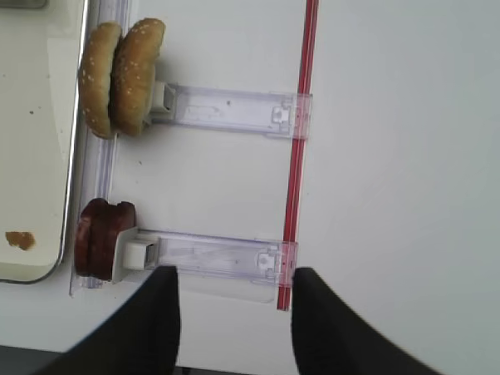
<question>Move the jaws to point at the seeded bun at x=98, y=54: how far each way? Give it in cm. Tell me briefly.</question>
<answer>Go 8.7 centimeters to the left and 5.7 centimeters up.</answer>
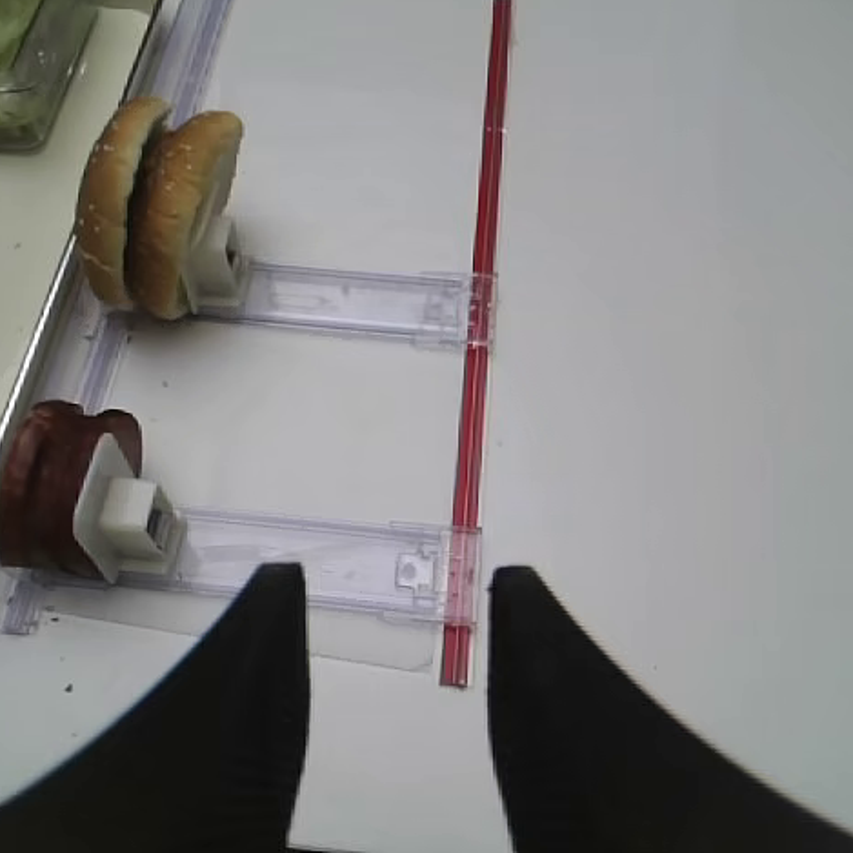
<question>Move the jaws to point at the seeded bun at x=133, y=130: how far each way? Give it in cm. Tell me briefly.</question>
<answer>Go 9.8 centimeters to the left and 4.1 centimeters up.</answer>
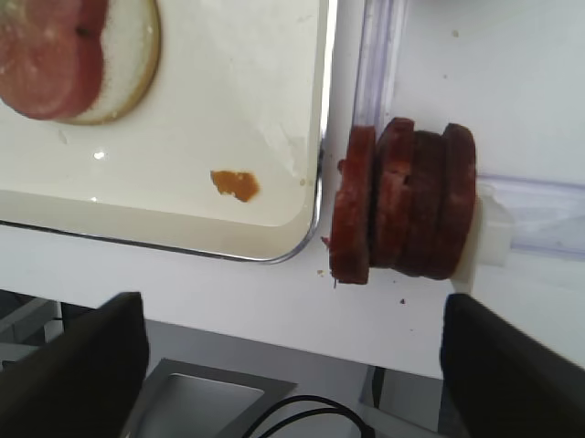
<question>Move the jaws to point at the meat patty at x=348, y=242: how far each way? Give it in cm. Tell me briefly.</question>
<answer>Go 1.8 centimeters to the right and 0.8 centimeters up.</answer>
